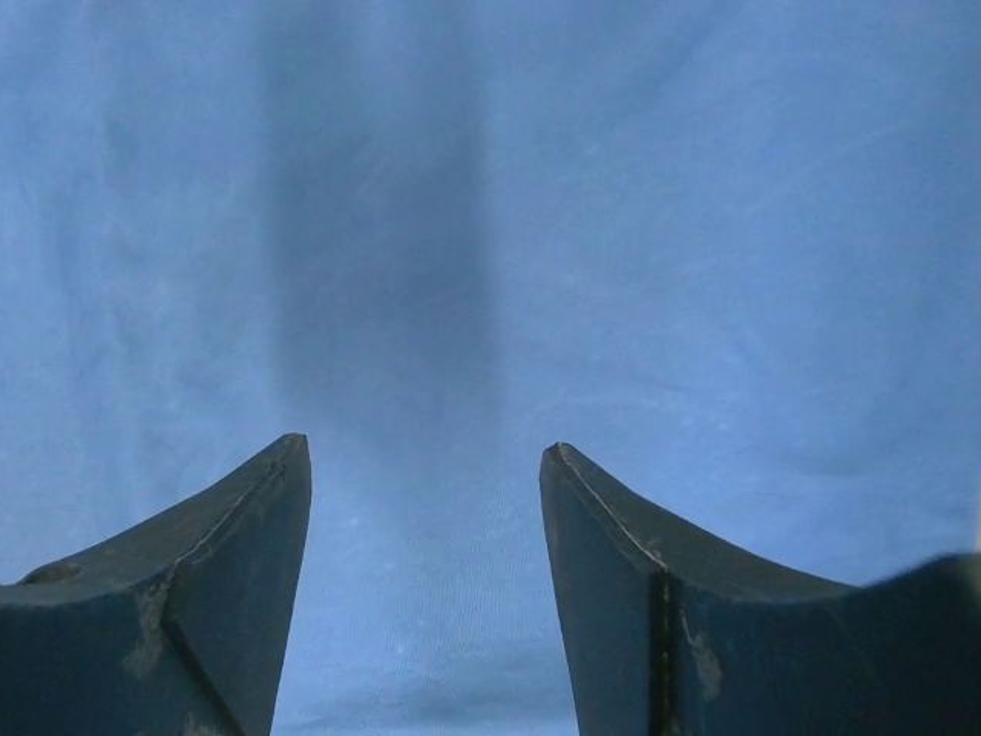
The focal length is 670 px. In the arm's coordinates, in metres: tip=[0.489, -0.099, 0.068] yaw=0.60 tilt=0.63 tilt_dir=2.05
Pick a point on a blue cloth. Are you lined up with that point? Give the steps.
Blue cloth: at (442, 233)
Going straight down, the gripper lands at: (411, 398)
Gap right in the image ~ 0.009 m
Gap up in the image ~ 0.047 m
Image right, in the arm's axes = (cos(yaw), sin(yaw)) = (cos(0.60), sin(0.60)) = (0.825, 0.565)
Image up, in the arm's axes = (-sin(yaw), cos(yaw)) = (-0.565, 0.825)
Move = gap right * image right + gap up * image up = 0.009 * (0.825, 0.565) + 0.047 * (-0.565, 0.825) = (-0.019, 0.044) m
Target = tip + move = (0.489, -0.099) + (-0.019, 0.044) = (0.470, -0.055) m
Length of the move = sqrt((-0.019)**2 + 0.044**2) = 0.048 m
Lined up (within 0.02 m)? 0.048 >= 0.02, so no
